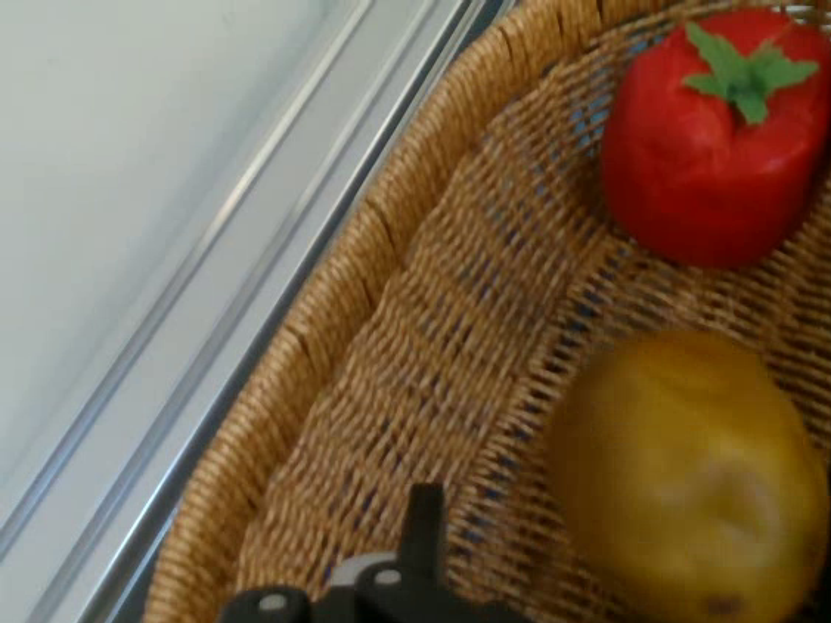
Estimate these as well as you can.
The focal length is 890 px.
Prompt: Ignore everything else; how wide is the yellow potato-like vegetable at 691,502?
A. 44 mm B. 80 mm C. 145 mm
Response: B.

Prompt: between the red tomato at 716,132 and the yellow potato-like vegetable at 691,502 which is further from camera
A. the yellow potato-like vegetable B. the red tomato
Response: B.

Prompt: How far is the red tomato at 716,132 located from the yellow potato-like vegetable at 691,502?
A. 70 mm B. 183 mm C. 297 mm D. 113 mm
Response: D.

